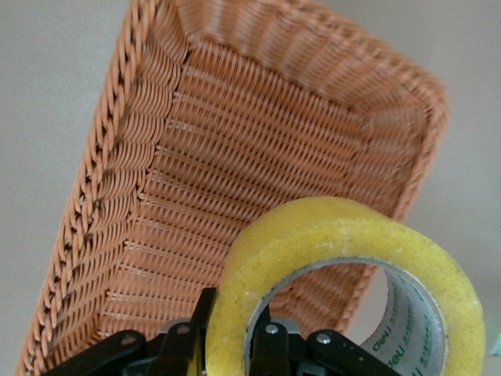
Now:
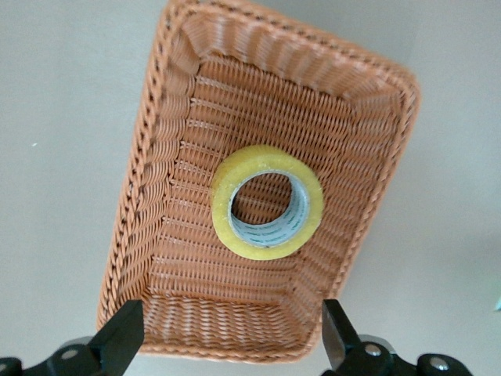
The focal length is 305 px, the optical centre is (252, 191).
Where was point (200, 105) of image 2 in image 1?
[184, 102]
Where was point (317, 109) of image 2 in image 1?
[325, 120]
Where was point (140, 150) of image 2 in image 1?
[99, 151]
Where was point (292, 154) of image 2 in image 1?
[292, 173]
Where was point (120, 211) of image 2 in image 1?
[64, 233]
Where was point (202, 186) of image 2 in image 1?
[179, 204]
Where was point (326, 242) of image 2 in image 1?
[326, 279]
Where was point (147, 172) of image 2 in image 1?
[107, 182]
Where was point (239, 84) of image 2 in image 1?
[235, 81]
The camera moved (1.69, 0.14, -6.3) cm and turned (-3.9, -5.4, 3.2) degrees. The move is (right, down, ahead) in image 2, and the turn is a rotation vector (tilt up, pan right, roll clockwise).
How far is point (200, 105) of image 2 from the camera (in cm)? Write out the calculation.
Match in image 1: (184, 102)
Lens distortion: small
Without the rotation = (184, 102) rotated by (3.9, 5.4, -3.2) degrees = (207, 84)
Disparity in y = 84 - 105 = -21 px
Pixels from centre = 84 - 191 = -107 px
Depth = (focal length · move down - pixels from centre · move ahead) / disparity = (305 · 0.14 - (-107) · (-6.3)) / (-21) = (42.7 - 674.1) / (-21) = -631.4 / (-21) = 30.1 cm
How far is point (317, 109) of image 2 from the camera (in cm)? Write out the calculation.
Match in image 1: (325, 120)
Lens distortion: small
Without the rotation = (325, 120) rotated by (3.9, 5.4, -3.2) degrees = (353, 90)
Disparity in x = 353 - 317 = 36 px
Pixels from centre = 353 - 252 = 101 px
Depth = (focal length · move right - pixels from centre · move ahead) / disparity = (305 · 1.69 - 101 · (-6.3)) / 36 = (515.45 - (-636.3)) / 36 = 1151.75 / 36 = 32.0 cm
